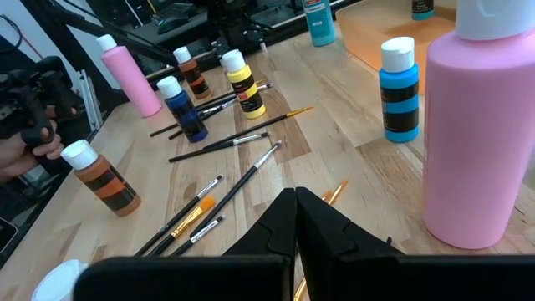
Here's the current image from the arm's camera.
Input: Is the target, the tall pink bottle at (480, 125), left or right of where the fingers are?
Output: Right for the tall pink bottle at (480, 125).
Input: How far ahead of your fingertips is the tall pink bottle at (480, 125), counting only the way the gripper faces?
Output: 1.1 inches more.
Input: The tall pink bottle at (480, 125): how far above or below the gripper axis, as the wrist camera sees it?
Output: It's 0.9 inches up.
